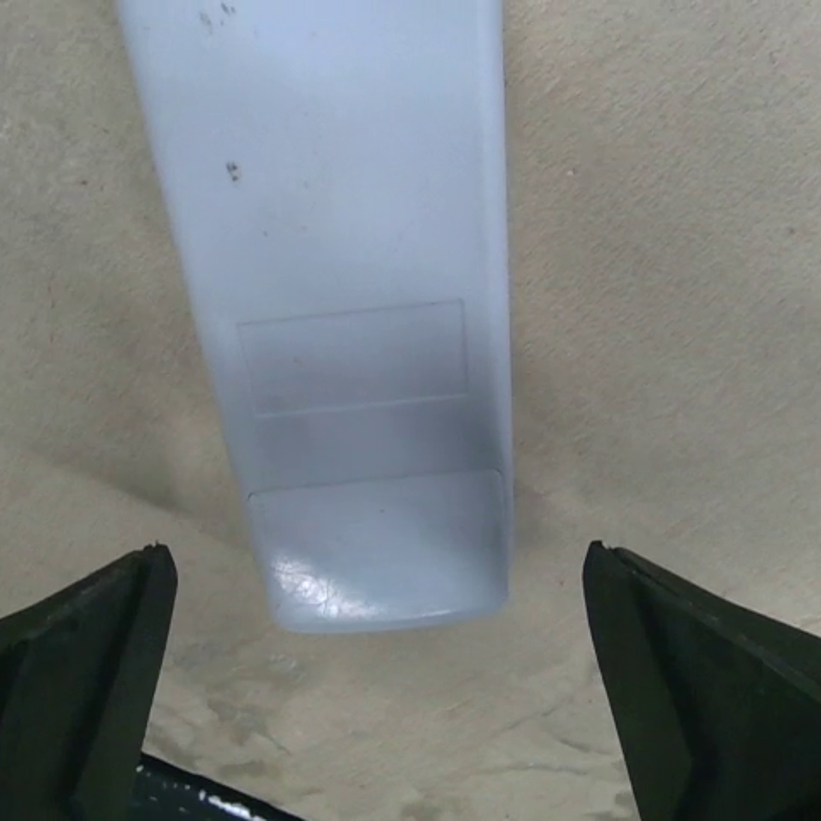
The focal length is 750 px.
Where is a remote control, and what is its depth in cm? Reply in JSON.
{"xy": [353, 257], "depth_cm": 11.9}
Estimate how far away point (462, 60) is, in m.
0.105
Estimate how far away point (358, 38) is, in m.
0.102
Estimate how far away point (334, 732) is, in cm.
20.6
